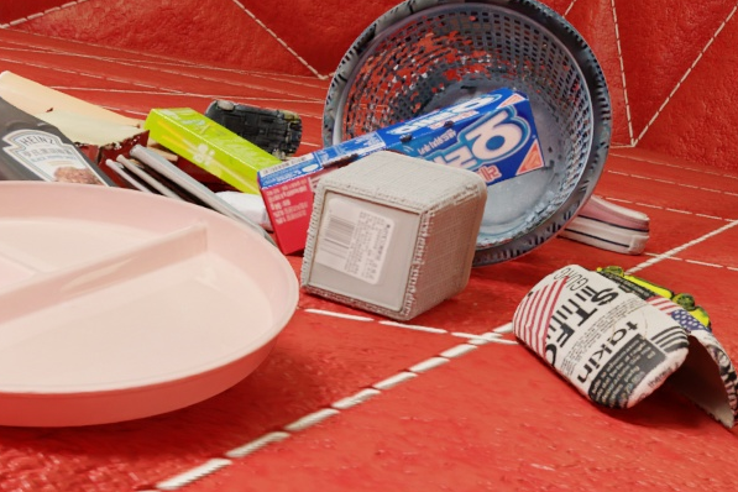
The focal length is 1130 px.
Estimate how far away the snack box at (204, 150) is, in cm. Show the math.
Endpoints: (145, 119), (258, 186)
Physical span ≈ 11.9 cm
Span in pixels = √((258 - 145)² + (186 - 119)²) = 131 px
Distance = focal length × physical span / span in pixels = 1130 × 11.9 / 131 = 102.6 cm
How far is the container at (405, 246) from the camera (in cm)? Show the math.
Endpoints: (311, 216), (475, 253)
Physical span ≈ 11.0 cm
Span in pixels = √((475 - 311)² + (253 - 216)²) = 168 px
Distance = focal length × physical span / span in pixels = 1130 × 11.0 / 168 = 74.0 cm
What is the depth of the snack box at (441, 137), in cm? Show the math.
Endpoints: (268, 215), (534, 122)
Physical span ≈ 20.9 cm
Span in pixels = √((534 - 268)² + (215 - 122)²) = 282 px
Distance = focal length × physical span / span in pixels = 1130 × 20.9 / 282 = 83.7 cm
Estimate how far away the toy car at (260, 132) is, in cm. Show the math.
Endpoints: (213, 101), (297, 149)
Physical span ≈ 9.7 cm
Span in pixels = √((297 - 213)² + (149 - 101)²) = 97 px
Distance = focal length × physical span / span in pixels = 1130 × 9.7 / 97 = 113.0 cm
